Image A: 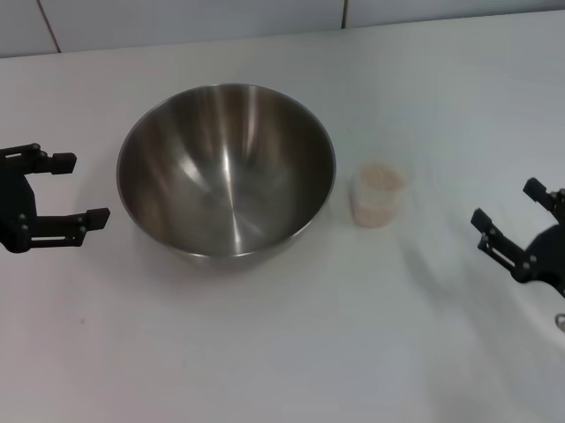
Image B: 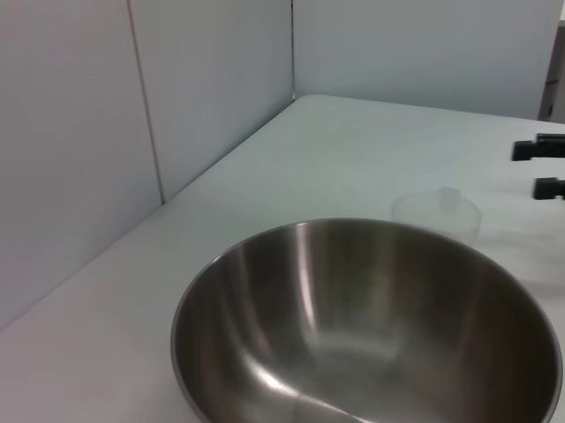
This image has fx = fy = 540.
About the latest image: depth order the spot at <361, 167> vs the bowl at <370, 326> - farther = spot at <361, 167>
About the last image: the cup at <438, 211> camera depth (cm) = 57.8
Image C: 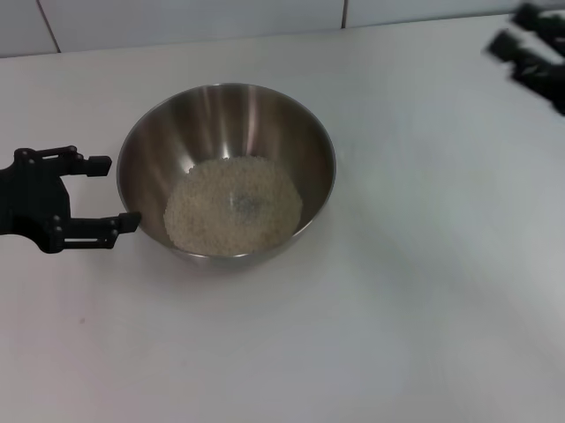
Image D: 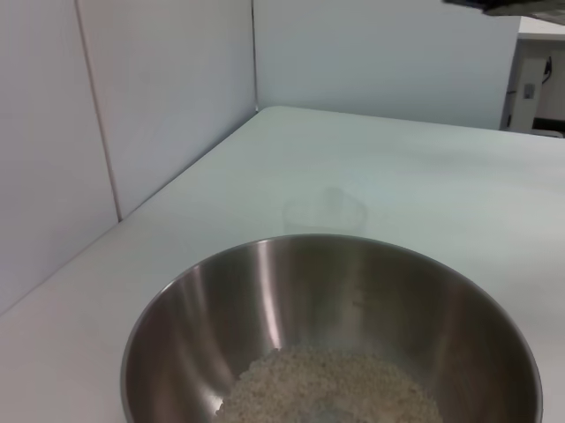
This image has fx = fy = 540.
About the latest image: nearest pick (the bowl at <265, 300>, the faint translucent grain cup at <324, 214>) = bowl
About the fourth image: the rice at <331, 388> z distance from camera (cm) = 37.9
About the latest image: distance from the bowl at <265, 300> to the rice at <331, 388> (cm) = 7.9
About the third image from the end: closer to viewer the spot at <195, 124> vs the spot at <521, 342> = spot at <521, 342>
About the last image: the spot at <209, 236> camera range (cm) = 55.9
